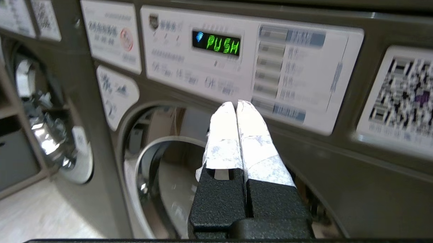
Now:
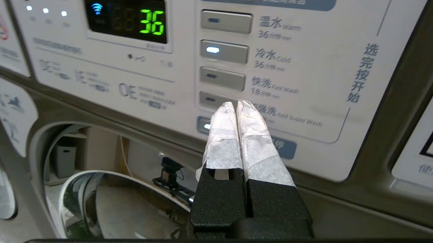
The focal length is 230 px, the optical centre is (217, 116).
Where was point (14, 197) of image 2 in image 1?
[92, 163]
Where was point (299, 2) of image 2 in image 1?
[307, 39]
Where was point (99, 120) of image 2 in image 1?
[184, 100]
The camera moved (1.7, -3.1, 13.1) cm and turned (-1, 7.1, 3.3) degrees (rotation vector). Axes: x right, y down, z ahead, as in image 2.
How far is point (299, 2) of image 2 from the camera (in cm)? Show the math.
Same point in image 1: (307, 39)
Lens distortion: small
Corrected for the turn = (307, 39) rotated by (1, -7.1, -3.3) degrees = (271, 33)
Shift in y = 33 - 2 = 31 px
Pixels from centre = 33 - 116 = -83 px
Depth = (focal length * move down - pixels from centre * move ahead) / shift = (230 * (-3.1) - (-83) * 13.1) / 31 = (-713 - (-1087.3)) / 31 = 374.3 / 31 = 12.1 cm
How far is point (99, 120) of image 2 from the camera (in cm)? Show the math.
Same point in image 1: (184, 100)
Lens distortion: small
Corrected for the turn = (184, 100) rotated by (1, -7.1, -3.3) degrees = (153, 98)
Shift in x = 153 - 99 = 54 px
Pixels from centre = 153 - 217 = -64 px
Depth = (focal length * move right - pixels from centre * move ahead) / shift = (230 * 1.7 - (-64) * 13.1) / 54 = (391 - (-838.4)) / 54 = 1229.4 / 54 = 22.8 cm
